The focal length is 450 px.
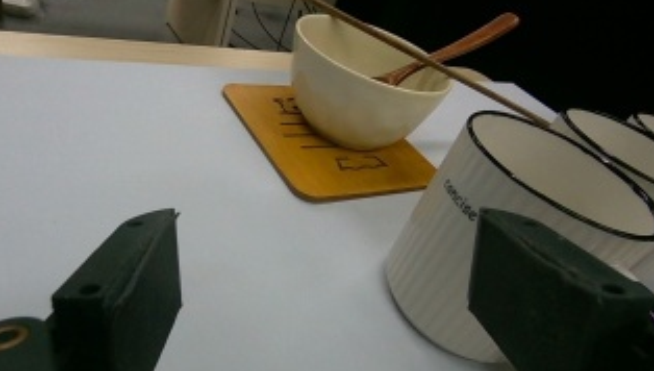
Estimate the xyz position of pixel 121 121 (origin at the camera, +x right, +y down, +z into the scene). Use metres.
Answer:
(-0.130, -0.040, 0.277)

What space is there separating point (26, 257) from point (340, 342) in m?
0.143

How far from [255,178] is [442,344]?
0.471 ft

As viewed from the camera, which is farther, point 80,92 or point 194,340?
point 80,92

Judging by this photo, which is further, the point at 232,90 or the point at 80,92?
the point at 232,90

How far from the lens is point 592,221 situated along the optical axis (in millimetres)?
170

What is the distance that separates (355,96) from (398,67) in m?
0.109

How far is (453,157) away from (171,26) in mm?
2123

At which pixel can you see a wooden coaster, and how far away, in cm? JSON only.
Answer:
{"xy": [328, 157], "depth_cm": 32.3}

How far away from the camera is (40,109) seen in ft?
0.845

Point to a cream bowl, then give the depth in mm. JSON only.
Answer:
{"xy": [363, 94], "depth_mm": 292}

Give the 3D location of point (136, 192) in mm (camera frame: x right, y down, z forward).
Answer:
(-102, 4, 233)

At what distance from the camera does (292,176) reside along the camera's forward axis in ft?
0.947

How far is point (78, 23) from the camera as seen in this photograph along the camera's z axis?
180.0 cm

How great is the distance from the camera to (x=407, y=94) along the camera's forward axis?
0.293 m

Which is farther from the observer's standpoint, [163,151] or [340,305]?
[163,151]

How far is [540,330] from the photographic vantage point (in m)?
0.079

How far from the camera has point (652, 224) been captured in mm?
197

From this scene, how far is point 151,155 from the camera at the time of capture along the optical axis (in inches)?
10.29

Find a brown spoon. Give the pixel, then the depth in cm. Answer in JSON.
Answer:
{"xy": [461, 48], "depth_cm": 36.9}
